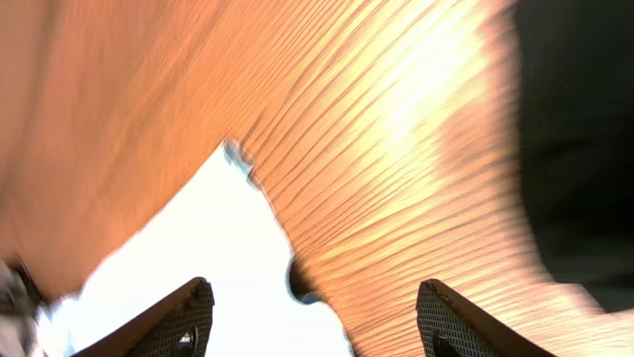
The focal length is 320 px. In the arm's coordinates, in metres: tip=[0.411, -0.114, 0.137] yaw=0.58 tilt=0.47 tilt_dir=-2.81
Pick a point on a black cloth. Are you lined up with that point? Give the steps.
Black cloth: at (576, 33)
Spot straight below the gripper: (408, 168)
Gap right in the picture ≈ 0.075 m
Gap up in the picture ≈ 0.081 m
Picture right, in the arm's axes = (cos(yaw), sin(yaw)) = (cos(0.58), sin(0.58)) = (0.836, 0.548)
Picture up, in the arm's axes = (-sin(yaw), cos(yaw)) = (-0.548, 0.836)
Move = gap right · picture right + gap up · picture up = 0.075 · (0.836, 0.548) + 0.081 · (-0.548, 0.836) = (0.018, 0.109) m
Target = tip + move = (0.411, -0.114) + (0.018, 0.109) = (0.429, -0.005) m
Length of the move = √(0.018² + 0.109²) = 0.110 m
Lined up (within 0.02 m)? 0.110 ≥ 0.02, so no
